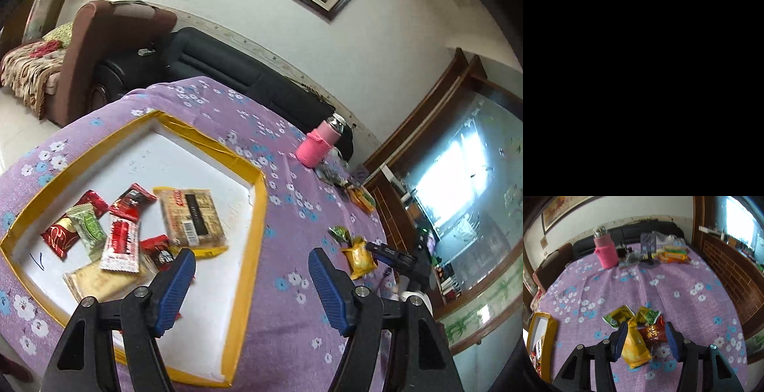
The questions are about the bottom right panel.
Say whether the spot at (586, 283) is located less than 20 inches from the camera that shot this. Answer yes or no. Yes
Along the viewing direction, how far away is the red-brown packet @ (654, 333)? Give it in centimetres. 14.5 centimetres
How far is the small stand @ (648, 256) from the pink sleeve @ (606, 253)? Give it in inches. 6.6 inches
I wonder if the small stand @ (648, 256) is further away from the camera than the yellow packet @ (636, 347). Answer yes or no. Yes
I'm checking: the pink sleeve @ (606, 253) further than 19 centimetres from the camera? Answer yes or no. Yes
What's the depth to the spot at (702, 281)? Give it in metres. 0.243 metres
